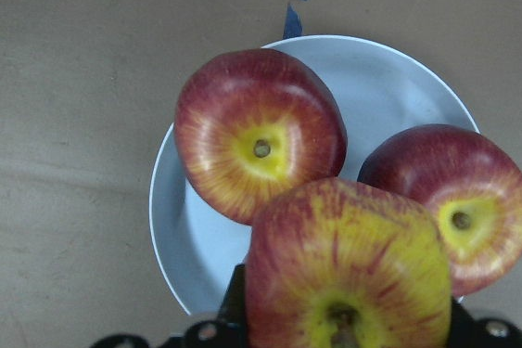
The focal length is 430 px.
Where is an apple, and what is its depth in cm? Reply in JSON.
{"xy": [347, 268], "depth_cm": 11.6}
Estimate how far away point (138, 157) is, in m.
0.237
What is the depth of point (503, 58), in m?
0.239
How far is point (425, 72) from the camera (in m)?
0.219
